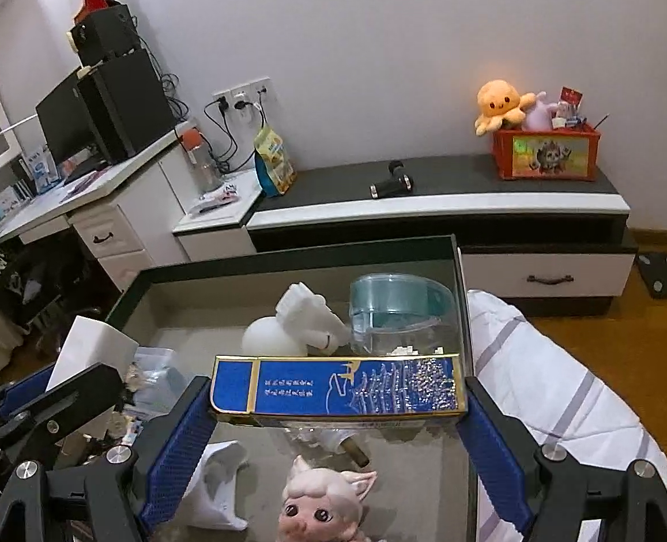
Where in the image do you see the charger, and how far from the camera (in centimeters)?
(89, 350), 12.9 centimeters

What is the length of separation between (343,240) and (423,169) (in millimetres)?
366

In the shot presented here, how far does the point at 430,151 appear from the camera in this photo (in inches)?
46.53

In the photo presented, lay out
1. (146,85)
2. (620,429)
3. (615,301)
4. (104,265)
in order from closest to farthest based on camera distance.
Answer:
(620,429), (615,301), (146,85), (104,265)

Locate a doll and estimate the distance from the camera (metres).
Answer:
[317,521], 0.129 metres

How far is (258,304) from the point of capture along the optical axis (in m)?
0.291

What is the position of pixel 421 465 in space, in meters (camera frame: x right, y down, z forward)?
(0.049, 0.106, 0.171)

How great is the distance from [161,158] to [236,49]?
1.559 ft

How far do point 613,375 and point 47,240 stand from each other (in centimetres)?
254.0

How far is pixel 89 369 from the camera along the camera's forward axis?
0.113 meters

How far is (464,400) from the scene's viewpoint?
0.314 ft

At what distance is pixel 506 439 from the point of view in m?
0.075

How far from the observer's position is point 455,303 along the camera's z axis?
0.707 feet

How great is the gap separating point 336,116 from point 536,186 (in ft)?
2.316

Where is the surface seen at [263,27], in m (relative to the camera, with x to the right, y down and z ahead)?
(-0.238, -0.835, 0.994)

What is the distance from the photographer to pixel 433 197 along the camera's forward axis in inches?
37.89

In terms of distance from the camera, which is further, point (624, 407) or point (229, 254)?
point (229, 254)

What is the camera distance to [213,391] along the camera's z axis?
10.3 cm

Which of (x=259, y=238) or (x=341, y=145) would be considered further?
(x=341, y=145)

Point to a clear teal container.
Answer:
[398,308]

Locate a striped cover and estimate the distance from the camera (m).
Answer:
(560, 395), 0.174 m
